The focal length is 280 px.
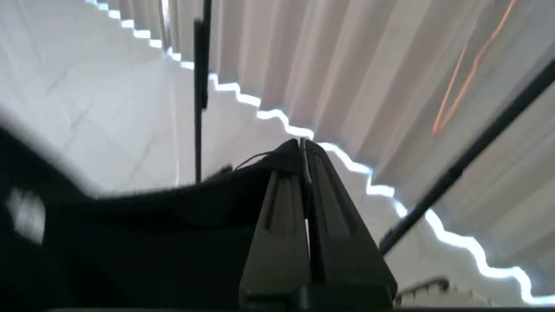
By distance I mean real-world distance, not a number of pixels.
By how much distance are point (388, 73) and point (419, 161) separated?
432mm

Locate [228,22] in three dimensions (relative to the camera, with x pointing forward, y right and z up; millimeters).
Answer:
(1556, -265, 742)

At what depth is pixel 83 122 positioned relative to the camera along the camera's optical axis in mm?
1389

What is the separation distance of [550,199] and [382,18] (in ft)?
3.044

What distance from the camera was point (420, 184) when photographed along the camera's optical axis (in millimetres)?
1321

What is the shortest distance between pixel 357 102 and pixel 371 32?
33.3cm

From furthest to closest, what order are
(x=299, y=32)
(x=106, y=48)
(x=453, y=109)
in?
(x=106, y=48), (x=299, y=32), (x=453, y=109)

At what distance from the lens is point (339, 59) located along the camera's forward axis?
1.287m

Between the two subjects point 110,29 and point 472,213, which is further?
point 110,29

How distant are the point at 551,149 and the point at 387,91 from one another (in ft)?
1.962

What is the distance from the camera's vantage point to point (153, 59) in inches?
75.14

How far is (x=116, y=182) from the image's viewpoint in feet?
3.915

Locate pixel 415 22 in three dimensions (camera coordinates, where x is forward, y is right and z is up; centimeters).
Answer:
(100.7, 50.8, 48.0)

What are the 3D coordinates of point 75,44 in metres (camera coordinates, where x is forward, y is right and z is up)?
(1.841, -1.341, 0.735)

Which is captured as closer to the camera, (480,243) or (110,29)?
(480,243)

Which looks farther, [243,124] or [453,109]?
[243,124]

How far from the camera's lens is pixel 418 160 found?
128.5cm

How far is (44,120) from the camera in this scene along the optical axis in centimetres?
133.9

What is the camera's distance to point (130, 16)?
2.079 metres

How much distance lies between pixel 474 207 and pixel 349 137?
0.654 m

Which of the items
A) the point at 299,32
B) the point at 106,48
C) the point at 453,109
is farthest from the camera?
the point at 106,48

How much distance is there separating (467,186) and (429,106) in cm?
41.5

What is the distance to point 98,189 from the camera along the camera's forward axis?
1152 millimetres
